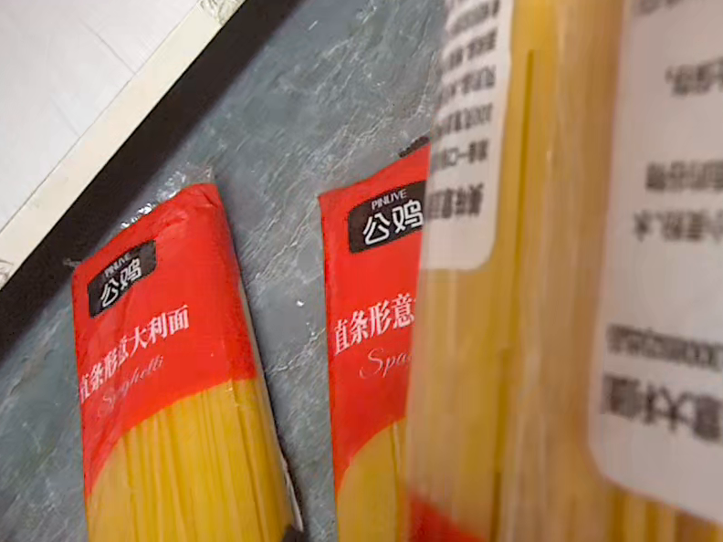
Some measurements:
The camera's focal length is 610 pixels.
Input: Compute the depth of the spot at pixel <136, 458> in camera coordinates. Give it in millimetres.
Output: 279 millimetres
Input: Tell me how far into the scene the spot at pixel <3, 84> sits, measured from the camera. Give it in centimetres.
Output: 37.3 centimetres
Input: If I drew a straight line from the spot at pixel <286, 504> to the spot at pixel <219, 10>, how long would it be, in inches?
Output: 8.2 inches
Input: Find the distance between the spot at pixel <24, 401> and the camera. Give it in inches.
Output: 15.0 inches
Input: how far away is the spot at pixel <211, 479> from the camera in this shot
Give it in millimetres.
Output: 261 millimetres
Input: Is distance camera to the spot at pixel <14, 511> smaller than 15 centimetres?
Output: No
